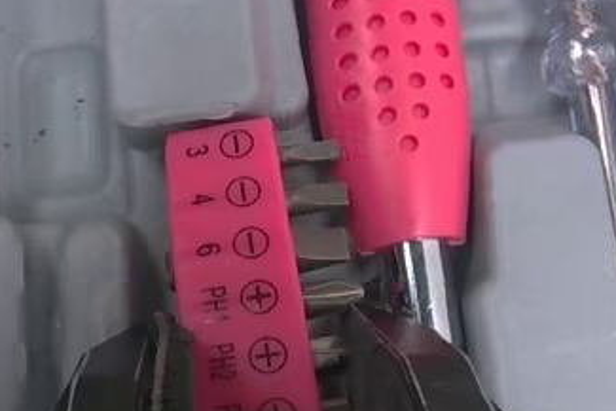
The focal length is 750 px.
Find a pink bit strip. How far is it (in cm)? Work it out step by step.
Position in the image: (235, 254)
Opposite edges: (179, 307), (301, 289)
Size in the image = √((301 − 179)² + (307 − 289)²) = 123 px
Real size ≈ 1.6 cm
Distance from the camera = focal length × real size ÷ size in the image = 750 × 1.6 ÷ 123 = 9.8 cm
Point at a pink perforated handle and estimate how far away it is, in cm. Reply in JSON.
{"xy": [378, 44], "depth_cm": 10.3}
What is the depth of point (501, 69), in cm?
10.9
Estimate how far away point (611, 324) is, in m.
0.10
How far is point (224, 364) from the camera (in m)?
0.09
